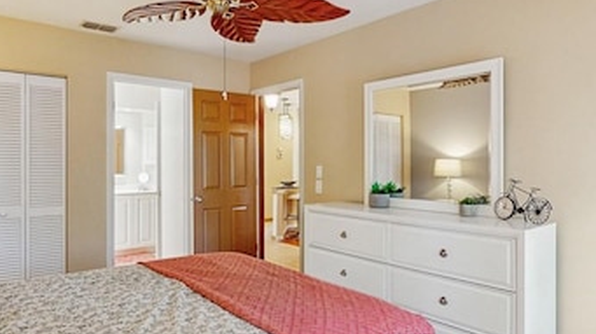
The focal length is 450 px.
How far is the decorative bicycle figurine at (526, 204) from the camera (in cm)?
258.2
